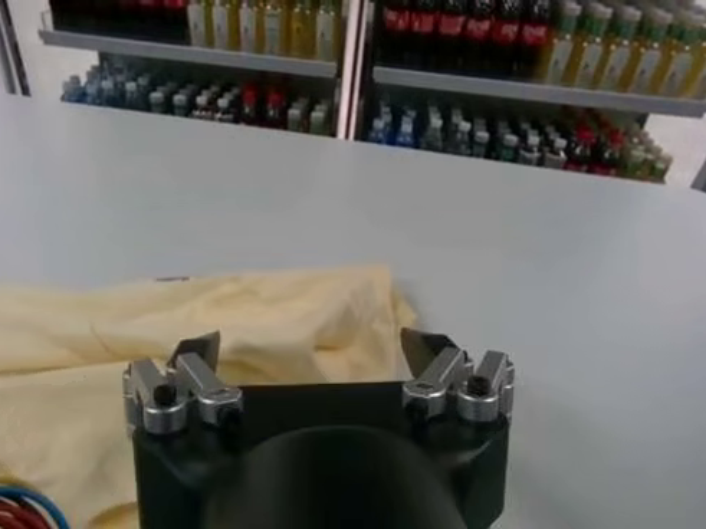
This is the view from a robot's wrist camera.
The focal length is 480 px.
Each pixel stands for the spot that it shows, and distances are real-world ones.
straight-line distance pixel (181, 30) to pixel (120, 94) - 0.28 m
est. distance pixel (390, 137) to pixel (598, 145) - 0.61 m
pixel (452, 55) distance from viewpoint - 1.34 m
